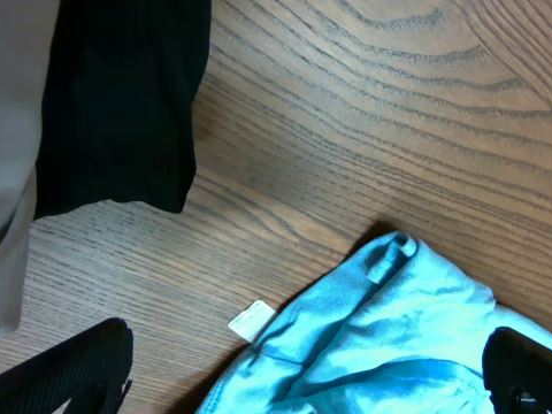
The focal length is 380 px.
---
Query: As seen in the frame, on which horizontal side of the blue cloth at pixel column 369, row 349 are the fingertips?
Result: left
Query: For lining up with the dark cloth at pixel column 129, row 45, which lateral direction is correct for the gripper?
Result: left
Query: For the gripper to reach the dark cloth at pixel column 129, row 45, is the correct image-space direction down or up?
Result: up
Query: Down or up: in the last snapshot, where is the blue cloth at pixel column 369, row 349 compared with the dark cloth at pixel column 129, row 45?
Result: down
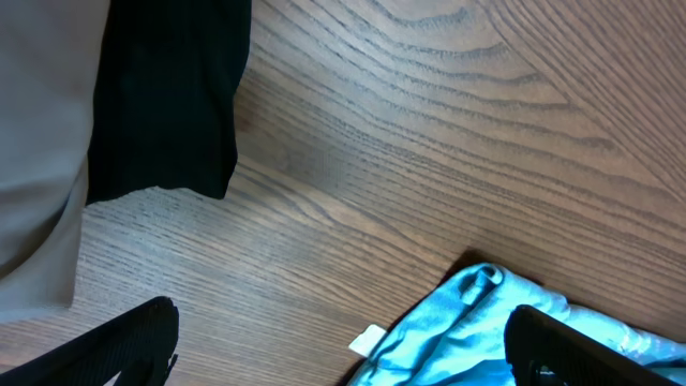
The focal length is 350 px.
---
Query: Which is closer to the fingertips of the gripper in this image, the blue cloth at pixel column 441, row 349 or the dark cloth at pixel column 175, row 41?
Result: dark cloth
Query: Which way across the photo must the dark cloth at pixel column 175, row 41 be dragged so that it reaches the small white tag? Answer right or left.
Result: right
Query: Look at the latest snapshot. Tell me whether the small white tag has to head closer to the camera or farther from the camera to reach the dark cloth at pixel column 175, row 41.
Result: closer
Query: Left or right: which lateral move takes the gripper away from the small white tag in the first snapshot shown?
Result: right
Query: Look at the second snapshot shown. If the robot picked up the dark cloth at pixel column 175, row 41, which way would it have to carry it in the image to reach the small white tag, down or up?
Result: down
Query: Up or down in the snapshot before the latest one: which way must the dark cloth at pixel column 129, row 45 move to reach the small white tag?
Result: down
